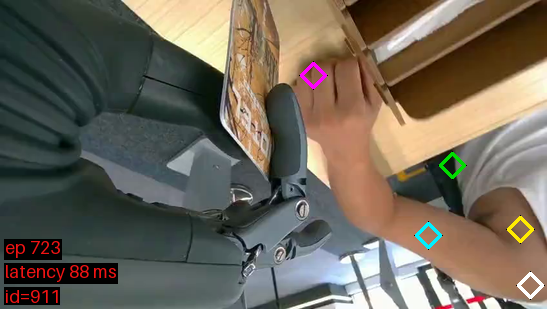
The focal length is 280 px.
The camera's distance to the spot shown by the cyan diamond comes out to 46.4 centimetres.
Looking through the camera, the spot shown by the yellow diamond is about 47.5 centimetres away.
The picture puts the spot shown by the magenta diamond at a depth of 28.3 centimetres.
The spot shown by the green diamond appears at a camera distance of 72.2 centimetres.
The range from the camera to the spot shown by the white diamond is 45.1 centimetres.
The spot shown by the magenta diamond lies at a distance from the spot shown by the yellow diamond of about 47.7 centimetres.
